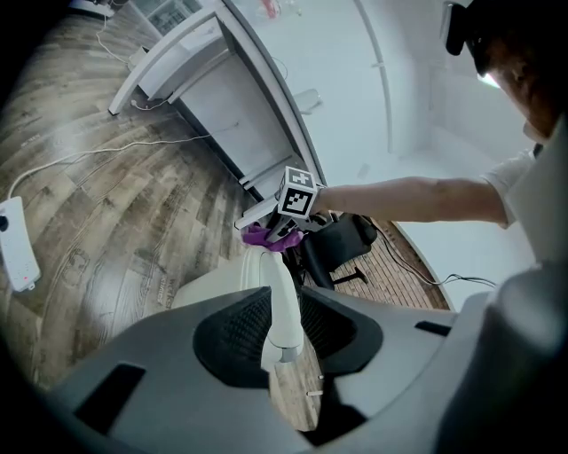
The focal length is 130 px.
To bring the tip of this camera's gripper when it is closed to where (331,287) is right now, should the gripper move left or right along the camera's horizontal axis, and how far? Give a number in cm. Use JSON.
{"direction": "right", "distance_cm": 34.9}

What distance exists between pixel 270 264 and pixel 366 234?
129.8 cm

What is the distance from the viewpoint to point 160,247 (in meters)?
0.412

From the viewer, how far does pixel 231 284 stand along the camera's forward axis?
0.871ft

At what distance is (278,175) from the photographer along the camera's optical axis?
1.561 meters

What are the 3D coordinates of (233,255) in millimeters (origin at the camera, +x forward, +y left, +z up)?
(830, 330, -221)

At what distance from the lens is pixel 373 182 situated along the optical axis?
6.092ft

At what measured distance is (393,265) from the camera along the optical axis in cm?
119.4

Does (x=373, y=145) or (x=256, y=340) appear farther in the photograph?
(x=373, y=145)

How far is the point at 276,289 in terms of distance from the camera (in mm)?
295

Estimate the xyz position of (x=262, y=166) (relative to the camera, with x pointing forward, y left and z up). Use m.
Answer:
(1.461, 0.255, 0.636)

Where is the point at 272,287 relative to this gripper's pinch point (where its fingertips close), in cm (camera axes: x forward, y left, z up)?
(17.6, 3.5, -9.6)

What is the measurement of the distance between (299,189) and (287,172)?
1.94 inches

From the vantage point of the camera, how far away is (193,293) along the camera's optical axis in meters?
0.326

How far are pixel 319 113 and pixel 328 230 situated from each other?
48.07 inches

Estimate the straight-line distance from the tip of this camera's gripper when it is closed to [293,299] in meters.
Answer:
0.293

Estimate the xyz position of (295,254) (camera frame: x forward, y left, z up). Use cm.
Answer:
(179.1, -15.3, -44.9)

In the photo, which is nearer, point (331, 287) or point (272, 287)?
point (272, 287)

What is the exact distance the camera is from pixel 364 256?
1.405 metres

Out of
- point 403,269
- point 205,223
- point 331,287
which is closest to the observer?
point 205,223

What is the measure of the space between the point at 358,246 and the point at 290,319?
129.5cm

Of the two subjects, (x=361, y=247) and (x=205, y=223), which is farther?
(x=361, y=247)

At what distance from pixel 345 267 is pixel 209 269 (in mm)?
1396

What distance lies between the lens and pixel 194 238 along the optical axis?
60.8 centimetres

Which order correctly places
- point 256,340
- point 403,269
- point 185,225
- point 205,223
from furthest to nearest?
point 403,269 → point 205,223 → point 185,225 → point 256,340

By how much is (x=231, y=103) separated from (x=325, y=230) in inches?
59.45

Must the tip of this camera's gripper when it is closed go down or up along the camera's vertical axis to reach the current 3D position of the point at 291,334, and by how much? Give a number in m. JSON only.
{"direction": "down", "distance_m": 0.189}
